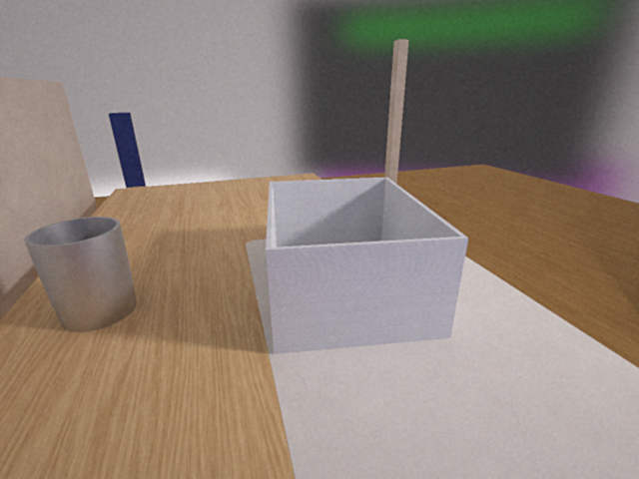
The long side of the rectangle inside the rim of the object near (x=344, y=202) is 10.3 inches.
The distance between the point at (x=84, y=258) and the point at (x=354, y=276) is 11.8 inches.
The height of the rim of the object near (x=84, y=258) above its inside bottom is 4.4 inches.
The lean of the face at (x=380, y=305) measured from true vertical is 0 degrees.
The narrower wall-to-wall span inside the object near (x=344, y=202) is 7.6 inches.
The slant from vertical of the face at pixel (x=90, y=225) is 0 degrees.
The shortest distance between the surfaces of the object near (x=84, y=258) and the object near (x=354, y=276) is 7.1 inches.
